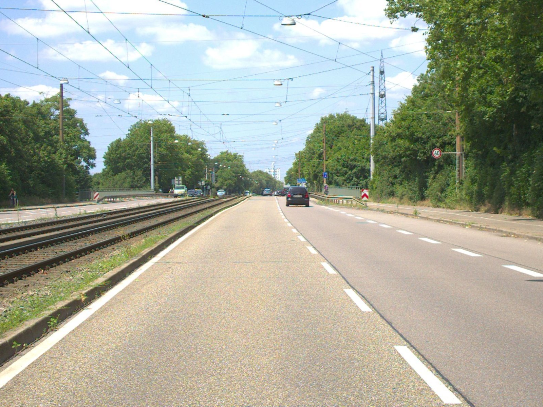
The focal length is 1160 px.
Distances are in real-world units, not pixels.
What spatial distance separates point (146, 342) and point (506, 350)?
11.2 feet

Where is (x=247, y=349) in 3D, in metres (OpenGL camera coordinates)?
(-0.22, -1.34, -10.71)

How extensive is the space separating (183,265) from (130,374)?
12.5 meters

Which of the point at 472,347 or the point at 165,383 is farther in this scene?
the point at 472,347

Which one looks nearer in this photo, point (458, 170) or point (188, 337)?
point (188, 337)

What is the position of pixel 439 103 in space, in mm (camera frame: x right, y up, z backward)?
(10682, 6298, -74046)

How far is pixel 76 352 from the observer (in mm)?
10531

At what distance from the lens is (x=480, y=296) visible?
16153 mm

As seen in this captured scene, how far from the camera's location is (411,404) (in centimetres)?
818

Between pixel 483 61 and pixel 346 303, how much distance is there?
43031mm

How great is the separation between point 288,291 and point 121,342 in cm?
563

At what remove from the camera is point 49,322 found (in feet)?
38.4

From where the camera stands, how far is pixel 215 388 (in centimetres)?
873

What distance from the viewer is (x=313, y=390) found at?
8.70m

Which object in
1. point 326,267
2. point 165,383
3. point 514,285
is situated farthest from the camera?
point 326,267

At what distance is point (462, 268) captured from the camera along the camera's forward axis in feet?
70.2

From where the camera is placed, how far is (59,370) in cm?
957

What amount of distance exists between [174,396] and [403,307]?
6.58 metres

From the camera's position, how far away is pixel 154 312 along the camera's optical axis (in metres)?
13.8

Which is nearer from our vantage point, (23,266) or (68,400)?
(68,400)

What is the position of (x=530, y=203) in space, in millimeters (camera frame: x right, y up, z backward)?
(11767, 1, -52876)

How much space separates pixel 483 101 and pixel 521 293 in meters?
38.8

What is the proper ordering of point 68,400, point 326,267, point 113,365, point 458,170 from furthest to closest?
point 458,170
point 326,267
point 113,365
point 68,400
